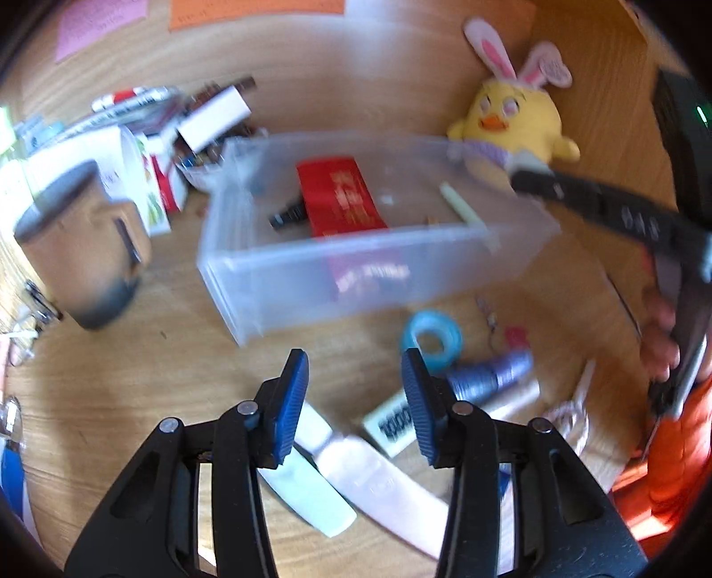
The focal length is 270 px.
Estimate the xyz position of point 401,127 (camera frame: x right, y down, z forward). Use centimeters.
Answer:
(6.8, -23.9, 35.5)

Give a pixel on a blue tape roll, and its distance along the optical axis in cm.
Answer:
[429, 340], 18.5 cm

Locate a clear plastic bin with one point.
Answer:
[249,284]

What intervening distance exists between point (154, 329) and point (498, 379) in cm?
24.0

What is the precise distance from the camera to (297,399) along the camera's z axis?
0.091m

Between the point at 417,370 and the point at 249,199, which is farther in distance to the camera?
the point at 249,199

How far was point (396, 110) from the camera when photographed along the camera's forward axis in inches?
13.02

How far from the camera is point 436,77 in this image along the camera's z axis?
298 mm

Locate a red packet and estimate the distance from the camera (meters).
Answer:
(342, 195), 0.213 meters

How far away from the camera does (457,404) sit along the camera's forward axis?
0.076 m

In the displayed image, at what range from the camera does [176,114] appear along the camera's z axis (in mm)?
191

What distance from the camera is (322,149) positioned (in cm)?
23.3

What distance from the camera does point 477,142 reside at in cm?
28.5

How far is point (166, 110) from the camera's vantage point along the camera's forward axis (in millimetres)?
172

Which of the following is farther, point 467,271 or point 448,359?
point 467,271

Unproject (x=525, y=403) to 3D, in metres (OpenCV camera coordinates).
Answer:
(0.114, 0.078, 0.146)

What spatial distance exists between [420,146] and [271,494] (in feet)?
1.053

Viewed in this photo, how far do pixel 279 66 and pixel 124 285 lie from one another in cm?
29.0

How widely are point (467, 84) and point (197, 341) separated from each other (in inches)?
18.83

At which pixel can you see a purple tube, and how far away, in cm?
[489,376], 14.4 cm

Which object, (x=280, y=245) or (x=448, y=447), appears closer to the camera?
(x=448, y=447)
